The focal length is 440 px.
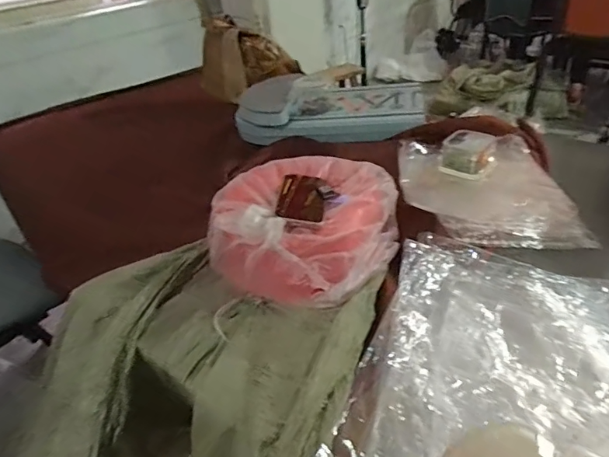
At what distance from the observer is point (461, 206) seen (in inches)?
33.44

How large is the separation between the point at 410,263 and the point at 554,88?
2.097 metres

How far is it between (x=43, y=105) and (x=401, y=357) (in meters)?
1.887

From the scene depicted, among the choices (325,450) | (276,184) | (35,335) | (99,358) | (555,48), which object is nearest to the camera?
(325,450)

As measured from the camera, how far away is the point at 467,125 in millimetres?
1040

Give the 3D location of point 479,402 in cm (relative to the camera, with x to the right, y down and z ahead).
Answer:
(19.9, 19.8, 50.3)

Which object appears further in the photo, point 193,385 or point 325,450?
point 193,385

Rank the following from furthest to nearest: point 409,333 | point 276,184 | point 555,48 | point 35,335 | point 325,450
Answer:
1. point 555,48
2. point 35,335
3. point 276,184
4. point 409,333
5. point 325,450

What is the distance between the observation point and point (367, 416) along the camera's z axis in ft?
1.708

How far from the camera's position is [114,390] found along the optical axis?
2.078 feet

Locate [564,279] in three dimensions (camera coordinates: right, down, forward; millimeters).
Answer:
(368, 72, 628)

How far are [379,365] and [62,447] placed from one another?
45.5 centimetres

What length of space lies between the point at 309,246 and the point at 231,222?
0.123 meters

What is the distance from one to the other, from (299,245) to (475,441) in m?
0.328

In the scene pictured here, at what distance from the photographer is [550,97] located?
226.1 cm

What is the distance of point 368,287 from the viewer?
68.8cm

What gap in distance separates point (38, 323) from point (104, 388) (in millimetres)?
458

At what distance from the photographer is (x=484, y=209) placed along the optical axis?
2.725 feet

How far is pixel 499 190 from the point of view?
2.866ft

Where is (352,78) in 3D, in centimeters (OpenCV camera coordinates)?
(23.3, -73.0, 216.6)

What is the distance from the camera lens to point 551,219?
30.10 inches

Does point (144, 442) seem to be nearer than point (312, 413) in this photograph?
No
